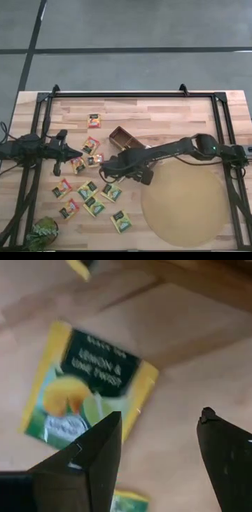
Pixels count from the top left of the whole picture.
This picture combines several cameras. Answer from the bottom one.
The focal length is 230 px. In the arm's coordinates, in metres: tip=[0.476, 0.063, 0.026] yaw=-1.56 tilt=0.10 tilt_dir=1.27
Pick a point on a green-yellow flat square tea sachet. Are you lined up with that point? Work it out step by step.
Green-yellow flat square tea sachet: pixel (88, 386)
Going straight down, the gripper lands at: (164, 398)
Offset right in the picture ~ -0.045 m
Offset up in the picture ~ 0.008 m
Picture right, in the arm's axes = (cos(yaw), sin(yaw)) = (cos(-1.56), sin(-1.56)) = (0.011, -1.000)
Picture up, in the arm's axes = (-sin(yaw), cos(yaw)) = (1.000, 0.011)
Move = offset right * picture right + offset up * picture up = -0.045 * (0.011, -1.000) + 0.008 * (1.000, 0.011) = (0.008, 0.045) m
Goal = tip + move = (0.476, 0.063) + (0.008, 0.045) = (0.484, 0.108) m
Distance to move = sqrt(0.008**2 + 0.045**2) = 0.046 m
Lined up (within 0.02 m)? 0.046 >= 0.02, so no
